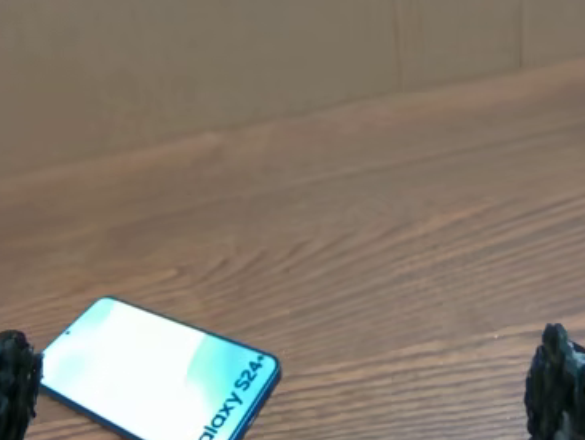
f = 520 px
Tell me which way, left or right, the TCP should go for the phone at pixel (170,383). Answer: Left.
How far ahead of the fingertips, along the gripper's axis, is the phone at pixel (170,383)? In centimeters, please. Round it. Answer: Around 15 cm.
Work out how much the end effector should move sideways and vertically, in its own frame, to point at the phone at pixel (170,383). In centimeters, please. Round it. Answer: Left by 7 cm, then down by 17 cm.
